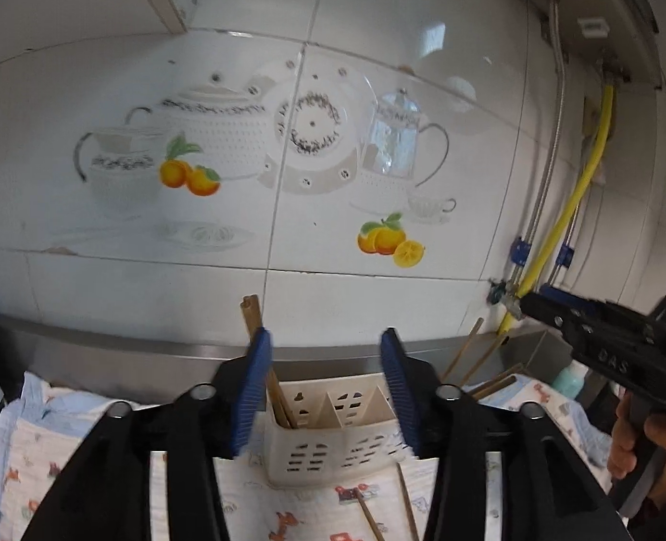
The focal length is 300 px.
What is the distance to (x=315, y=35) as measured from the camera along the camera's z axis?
233 mm

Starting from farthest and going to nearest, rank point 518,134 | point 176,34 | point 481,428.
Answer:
point 518,134 → point 176,34 → point 481,428

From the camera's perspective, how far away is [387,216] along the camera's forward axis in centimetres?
34.5

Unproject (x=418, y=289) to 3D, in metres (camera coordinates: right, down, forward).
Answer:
(0.121, 0.027, 0.408)

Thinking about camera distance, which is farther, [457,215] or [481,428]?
[457,215]

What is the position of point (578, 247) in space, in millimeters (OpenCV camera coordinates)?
(571, -47, 511)

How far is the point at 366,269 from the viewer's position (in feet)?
1.20

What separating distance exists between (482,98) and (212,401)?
429 millimetres

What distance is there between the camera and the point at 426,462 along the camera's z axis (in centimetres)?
35.1

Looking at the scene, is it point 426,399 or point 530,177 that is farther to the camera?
point 530,177

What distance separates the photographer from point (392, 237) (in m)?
0.36

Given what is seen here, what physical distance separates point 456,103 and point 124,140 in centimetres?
38.4

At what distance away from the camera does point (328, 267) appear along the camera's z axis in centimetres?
35.1

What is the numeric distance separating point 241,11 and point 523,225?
510 mm

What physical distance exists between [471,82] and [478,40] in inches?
2.82

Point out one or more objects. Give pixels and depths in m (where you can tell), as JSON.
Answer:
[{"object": "steel ledge", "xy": [129, 348], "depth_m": 0.293}, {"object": "printed cloth", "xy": [313, 526]}, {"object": "cream slotted utensil holder", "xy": [332, 435], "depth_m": 0.241}]

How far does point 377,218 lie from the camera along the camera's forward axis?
342mm

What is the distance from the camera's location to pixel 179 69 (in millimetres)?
209
